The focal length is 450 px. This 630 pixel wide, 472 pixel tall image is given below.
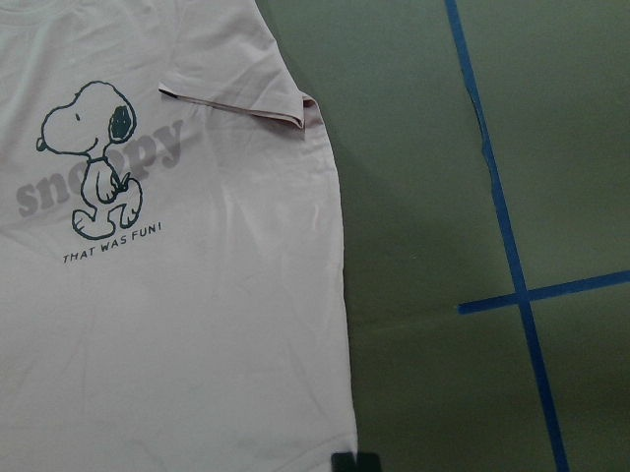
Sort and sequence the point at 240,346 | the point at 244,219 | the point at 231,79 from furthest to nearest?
the point at 231,79 > the point at 244,219 > the point at 240,346

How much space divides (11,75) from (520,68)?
1.767 feet

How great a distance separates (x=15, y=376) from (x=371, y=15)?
19.28 inches

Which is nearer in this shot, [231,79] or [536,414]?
[536,414]

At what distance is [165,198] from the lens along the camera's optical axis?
0.445 meters

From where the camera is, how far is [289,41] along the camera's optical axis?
18.15 inches

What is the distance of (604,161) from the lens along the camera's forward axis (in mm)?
408

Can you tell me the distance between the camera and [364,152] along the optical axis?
0.443 m

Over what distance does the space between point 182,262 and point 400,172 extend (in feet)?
0.728

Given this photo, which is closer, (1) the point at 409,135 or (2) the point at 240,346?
(2) the point at 240,346

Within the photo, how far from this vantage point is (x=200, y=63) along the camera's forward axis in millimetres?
463

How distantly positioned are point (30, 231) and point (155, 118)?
17.6 centimetres

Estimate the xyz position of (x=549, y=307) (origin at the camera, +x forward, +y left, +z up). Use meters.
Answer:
(0.407, -0.209, -0.065)

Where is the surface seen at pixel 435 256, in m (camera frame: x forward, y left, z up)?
(0.427, -0.112, -0.020)

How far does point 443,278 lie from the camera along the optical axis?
42.4 cm

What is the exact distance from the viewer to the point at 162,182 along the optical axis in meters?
0.450

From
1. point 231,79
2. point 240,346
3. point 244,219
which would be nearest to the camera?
point 240,346

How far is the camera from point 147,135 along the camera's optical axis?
0.459 metres

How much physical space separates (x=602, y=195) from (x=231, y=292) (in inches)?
13.47

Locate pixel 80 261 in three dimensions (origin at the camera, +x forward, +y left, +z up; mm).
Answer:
(449, 233, -26)

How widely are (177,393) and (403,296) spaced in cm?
21.9

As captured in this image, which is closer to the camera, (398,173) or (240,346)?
(240,346)

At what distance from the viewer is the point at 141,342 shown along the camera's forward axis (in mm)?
410
